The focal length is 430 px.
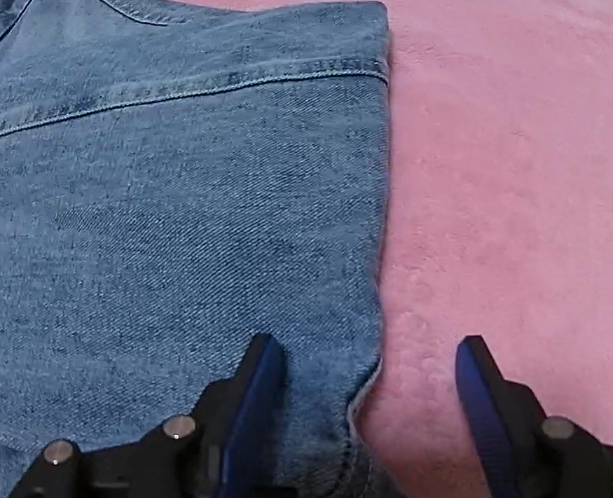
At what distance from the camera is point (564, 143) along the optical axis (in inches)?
6.20

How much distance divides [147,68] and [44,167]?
0.06m

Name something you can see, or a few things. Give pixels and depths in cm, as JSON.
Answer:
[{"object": "bed", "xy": [543, 100], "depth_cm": 17.0}]

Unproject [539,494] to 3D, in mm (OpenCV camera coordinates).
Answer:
(40, 45, 60)

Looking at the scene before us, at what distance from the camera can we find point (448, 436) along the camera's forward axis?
0.353 feet

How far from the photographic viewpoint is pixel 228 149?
14.8cm

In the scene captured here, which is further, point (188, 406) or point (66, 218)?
point (66, 218)

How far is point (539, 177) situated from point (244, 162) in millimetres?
113

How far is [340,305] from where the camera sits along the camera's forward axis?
0.404 feet

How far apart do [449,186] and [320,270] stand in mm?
58

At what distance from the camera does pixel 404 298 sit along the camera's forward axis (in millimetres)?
127

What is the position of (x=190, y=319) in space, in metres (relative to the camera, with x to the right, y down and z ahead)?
(-0.034, 0.021, 0.123)

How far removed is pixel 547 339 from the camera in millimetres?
118

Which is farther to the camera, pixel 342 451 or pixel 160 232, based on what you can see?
pixel 160 232

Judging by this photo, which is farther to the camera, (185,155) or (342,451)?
(185,155)

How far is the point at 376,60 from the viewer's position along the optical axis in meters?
0.17

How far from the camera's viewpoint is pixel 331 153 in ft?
0.48

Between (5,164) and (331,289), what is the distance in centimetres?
14.7
